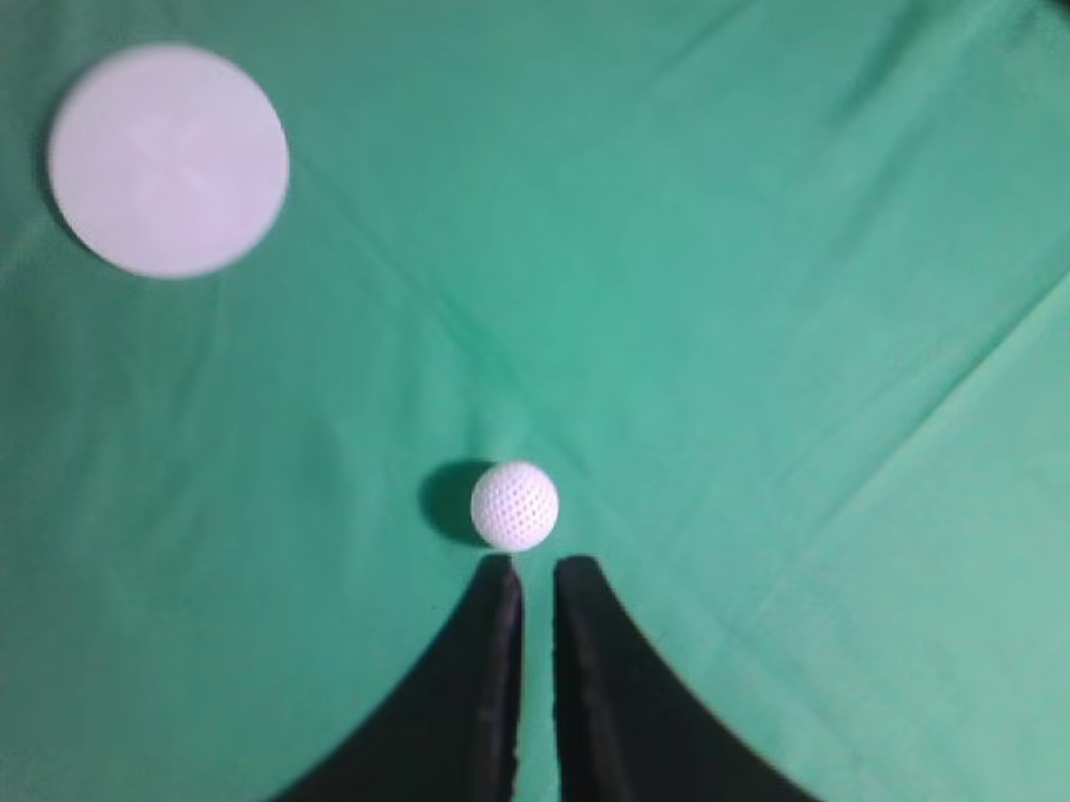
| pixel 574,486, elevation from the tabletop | 0 millimetres. |
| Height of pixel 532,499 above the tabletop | 34 millimetres. |
